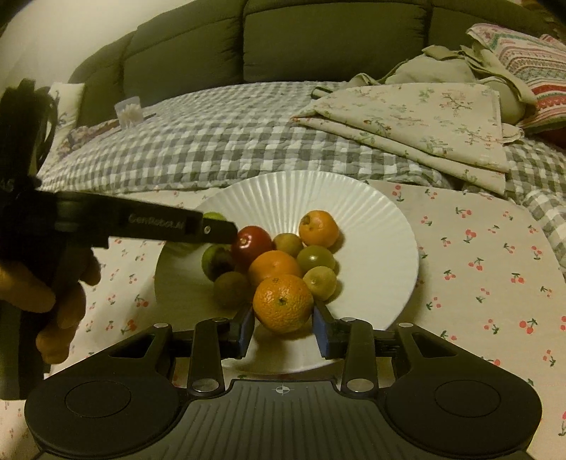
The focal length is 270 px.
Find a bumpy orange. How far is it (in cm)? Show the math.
Location: (283, 302)
Edges: (274, 276), (292, 331)
Apparent size = sqrt((292 - 274)^2 + (331 - 276)^2) = 58 px
Actual size: about 3.4 cm
Distance from the camera = focal length * actual size / apparent size = 270 * 3.4 / 58 = 15.8 cm
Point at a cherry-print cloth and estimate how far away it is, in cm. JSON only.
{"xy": [490, 289], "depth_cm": 17.0}
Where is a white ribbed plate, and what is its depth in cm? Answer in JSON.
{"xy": [378, 256], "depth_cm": 20.1}
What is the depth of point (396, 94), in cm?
38.1
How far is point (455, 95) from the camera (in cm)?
31.0
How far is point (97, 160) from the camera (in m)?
0.431
